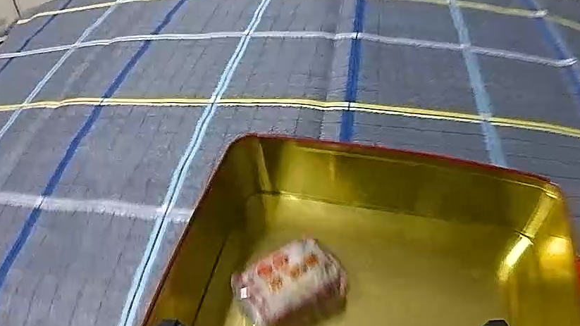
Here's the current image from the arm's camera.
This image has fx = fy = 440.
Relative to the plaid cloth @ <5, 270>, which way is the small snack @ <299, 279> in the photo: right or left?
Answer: right
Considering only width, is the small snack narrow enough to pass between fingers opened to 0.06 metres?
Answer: Yes.
